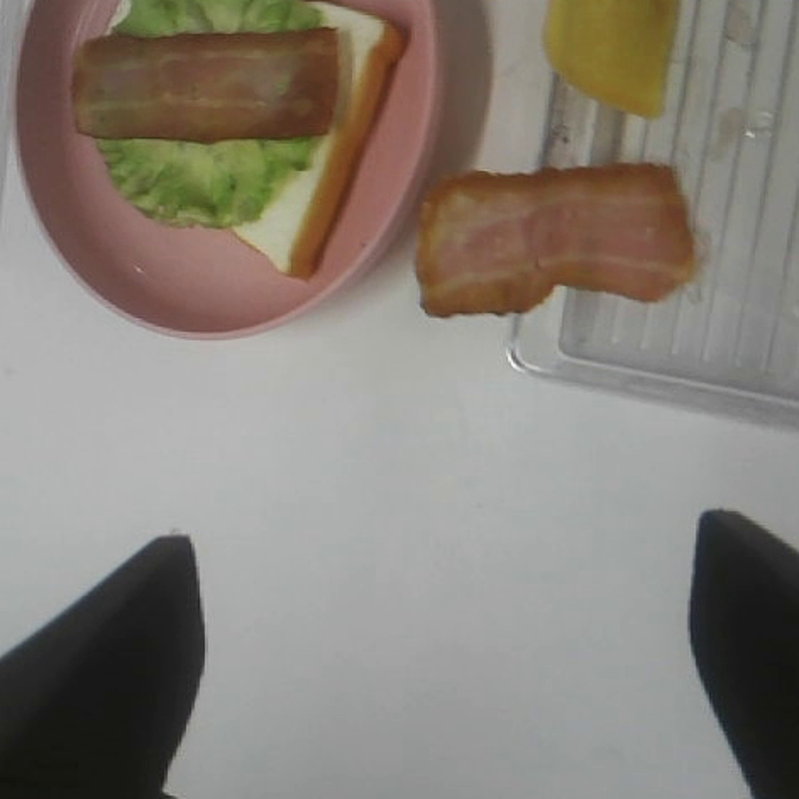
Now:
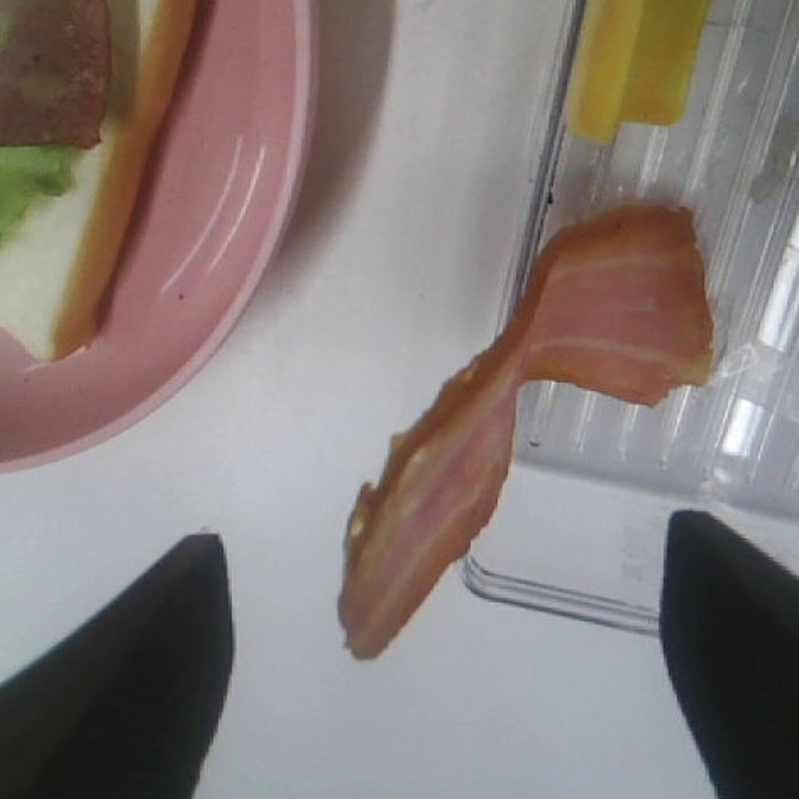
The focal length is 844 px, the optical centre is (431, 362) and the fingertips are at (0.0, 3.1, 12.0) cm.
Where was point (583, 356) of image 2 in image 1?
[608, 268]
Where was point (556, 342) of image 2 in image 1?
[587, 257]
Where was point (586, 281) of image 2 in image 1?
[604, 212]
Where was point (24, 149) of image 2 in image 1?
[289, 143]
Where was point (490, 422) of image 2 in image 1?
[517, 228]
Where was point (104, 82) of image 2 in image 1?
[332, 101]
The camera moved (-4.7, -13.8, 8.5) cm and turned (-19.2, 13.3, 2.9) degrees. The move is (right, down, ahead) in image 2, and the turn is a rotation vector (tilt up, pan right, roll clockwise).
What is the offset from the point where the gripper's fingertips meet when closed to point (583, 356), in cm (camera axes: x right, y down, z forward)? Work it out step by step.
Same point in image 1: (608, 268)
Lens distortion: small
With the camera's turn undone = (608, 268) rotated by (19.2, -13.3, -2.9) degrees = (402, -42)
Shift in y = -42 - 356 = -398 px
Pixels from centre = -42 - 362 = -404 px
Depth = (focal length * move down - pixels from centre * move ahead) / shift = (844 * (-13.8) - (-404) * 8.5) / (-398) = (-11647.2 - (-3434)) / (-398) = -8213.2 / (-398) = 20.6 cm
Right of the camera = (x - centre x) * depth / focal length = (583 - 431) * 20.6 / 844 = 3.7 cm
Down from the camera = (y - centre y) * depth / focal length = (356 - 362) * 20.6 / 844 = -0.1 cm
From the fingertips = (right, down, depth) - fingertips = (3.7, -0.1, 20.6) - (0.0, 3.1, 12.0) = (3.7, -3.2, 8.6) cm
Is that point where the fingertips would close? no
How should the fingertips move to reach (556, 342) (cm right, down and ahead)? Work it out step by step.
Same point in image 1: (587, 257)
Lens distortion: small
With the camera's turn undone = (587, 257) rotated by (19.2, -13.3, -2.9) degrees = (380, -55)
Shift in y = -55 - 342 = -397 px
Pixels from centre = -55 - 362 = -417 px
Depth = (focal length * move down - pixels from centre * move ahead) / shift = (844 * (-13.8) - (-417) * 8.5) / (-397) = (-11647.2 - (-3544.5)) / (-397) = -8102.7 / (-397) = 20.4 cm
Right of the camera = (x - centre x) * depth / focal length = (556 - 431) * 20.4 / 844 = 3.0 cm
Down from the camera = (y - centre y) * depth / focal length = (342 - 362) * 20.4 / 844 = -0.5 cm
From the fingertips = (right, down, depth) - fingertips = (3.0, -0.5, 20.4) - (0.0, 3.1, 12.0) = (3.0, -3.6, 8.4) cm
Is that point where the fingertips would close? no
